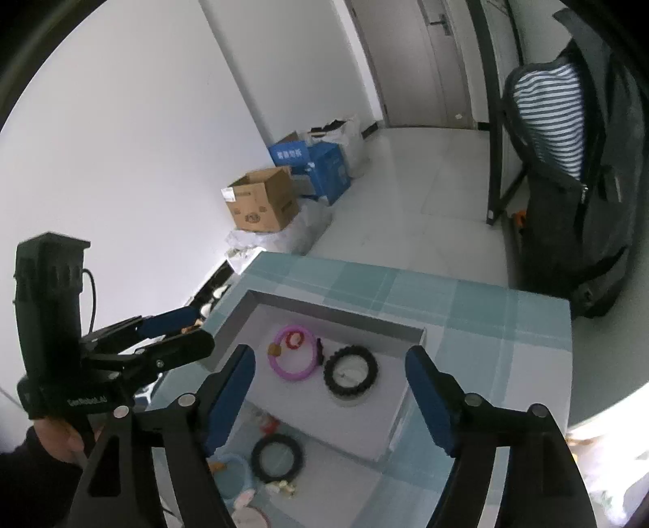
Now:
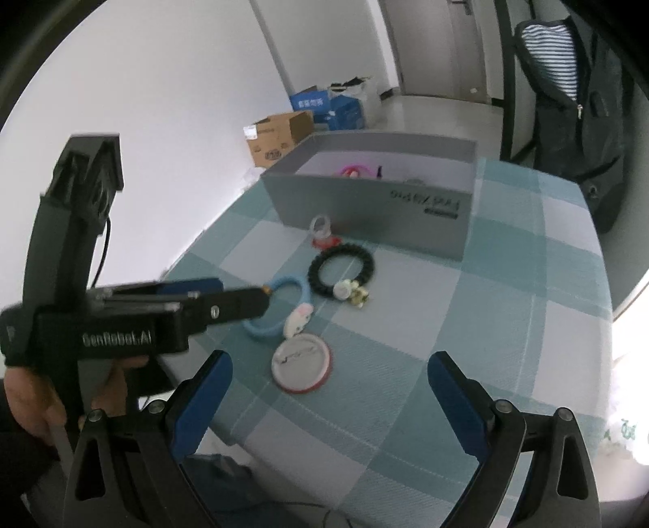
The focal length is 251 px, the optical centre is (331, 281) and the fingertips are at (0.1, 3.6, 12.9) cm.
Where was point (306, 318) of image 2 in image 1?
[249, 498]
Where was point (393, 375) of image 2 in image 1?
out of view
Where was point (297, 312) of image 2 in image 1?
[241, 497]
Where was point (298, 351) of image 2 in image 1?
[246, 519]
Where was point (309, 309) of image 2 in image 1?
[251, 493]
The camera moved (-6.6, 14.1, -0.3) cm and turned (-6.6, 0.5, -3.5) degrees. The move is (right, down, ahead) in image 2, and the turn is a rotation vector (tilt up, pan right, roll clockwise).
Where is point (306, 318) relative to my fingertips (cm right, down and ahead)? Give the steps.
Match in image 1: (249, 498)
Lens distortion: too large to triangulate
Estimated depth ≈ 17.1 cm
Right of the camera = (x − centre x) × depth ÷ focal length = (306 − 331) × 17.1 ÷ 251 = -1.7 cm
Down from the camera = (y − centre y) × depth ÷ focal length = (318 − 281) × 17.1 ÷ 251 = 2.5 cm
From the fingertips = (right, down, depth) − fingertips = (-1.7, 2.5, 17.1) − (0.1, 3.6, 12.9) = (-1.8, -1.1, 4.2) cm
Is that point where the fingertips would close? no
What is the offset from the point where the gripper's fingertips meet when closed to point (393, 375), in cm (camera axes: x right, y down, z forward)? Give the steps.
Match in image 1: out of view, so can't triangulate
Estimated depth ≈ 13.8 cm
Right of the camera ≈ 3.7 cm
Down from the camera ≈ 5.5 cm
From the fingertips = (right, down, depth) − fingertips = (3.7, 5.5, 13.8) − (0.1, 3.6, 12.9) = (3.6, 1.9, 0.9) cm
Is that point where the fingertips would close? no
